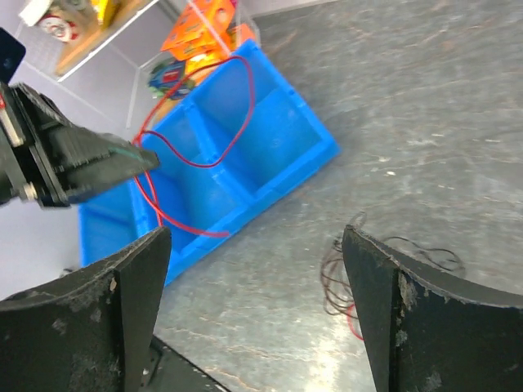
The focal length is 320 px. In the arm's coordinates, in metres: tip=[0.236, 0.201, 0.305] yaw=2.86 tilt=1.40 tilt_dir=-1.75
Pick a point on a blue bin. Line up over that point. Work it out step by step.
Blue bin: at (283, 146)
Where the gripper would land: (389, 310)
Offset right in the picture: about -0.118 m
Offset up in the picture: about 0.273 m
Picture right, in the arm's axes = (cos(yaw), sin(yaw)) = (cos(2.86), sin(2.86)) = (-0.961, 0.278)
Picture up, in the arm's axes = (-sin(yaw), cos(yaw)) = (-0.278, -0.961)
Move = offset right * picture right + offset up * picture up = -0.118 * (-0.961, 0.278) + 0.273 * (-0.278, -0.961) = (0.038, -0.295) m
New position = tip + move = (0.236, 0.201) + (0.038, -0.295) = (0.274, -0.094) m
Length of the move = sqrt(0.038^2 + (-0.295)^2) = 0.297 m
Lined up to begin with (within 0.02 m)? 0.297 >= 0.02, so no
